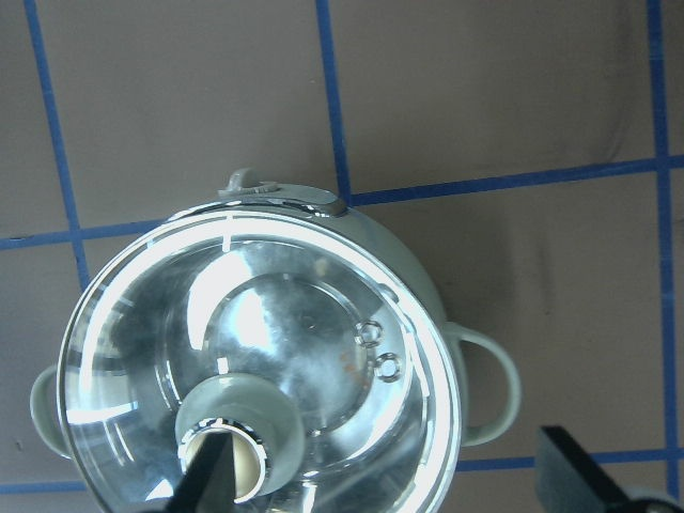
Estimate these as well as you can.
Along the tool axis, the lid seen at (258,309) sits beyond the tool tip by 17.5 cm.
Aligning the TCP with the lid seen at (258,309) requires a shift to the left.
